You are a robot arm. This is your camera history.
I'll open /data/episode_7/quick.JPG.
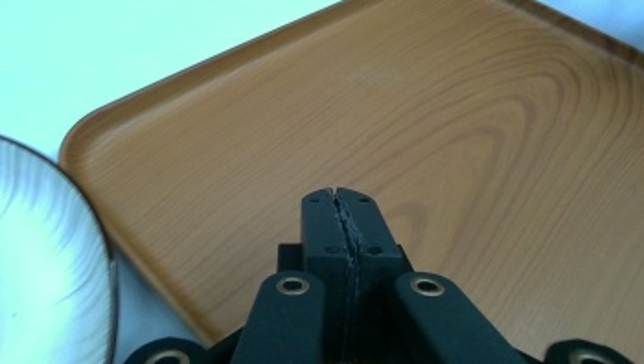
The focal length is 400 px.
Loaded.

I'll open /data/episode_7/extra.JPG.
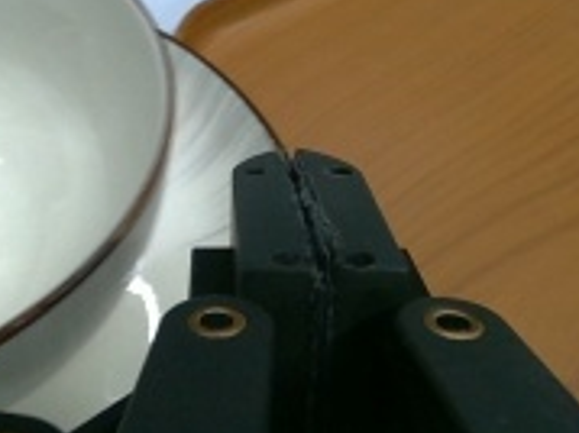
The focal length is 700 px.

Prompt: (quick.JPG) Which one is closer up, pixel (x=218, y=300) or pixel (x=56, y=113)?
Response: Pixel (x=218, y=300).

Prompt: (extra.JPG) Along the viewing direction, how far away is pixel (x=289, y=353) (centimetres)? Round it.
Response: 8 cm.

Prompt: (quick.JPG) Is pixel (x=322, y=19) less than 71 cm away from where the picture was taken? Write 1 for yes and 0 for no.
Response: 1

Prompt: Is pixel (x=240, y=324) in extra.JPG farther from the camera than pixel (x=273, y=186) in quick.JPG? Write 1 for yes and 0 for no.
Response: 0

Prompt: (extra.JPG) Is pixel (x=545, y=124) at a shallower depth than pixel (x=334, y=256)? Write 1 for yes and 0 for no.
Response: 0

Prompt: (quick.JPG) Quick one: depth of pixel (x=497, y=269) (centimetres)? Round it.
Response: 19 cm.

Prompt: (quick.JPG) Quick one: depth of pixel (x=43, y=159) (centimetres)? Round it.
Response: 15 cm.

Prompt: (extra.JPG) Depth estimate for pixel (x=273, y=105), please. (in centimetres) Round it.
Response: 23 cm.

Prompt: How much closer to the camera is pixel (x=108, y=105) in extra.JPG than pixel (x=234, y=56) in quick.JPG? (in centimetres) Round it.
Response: 10 cm.

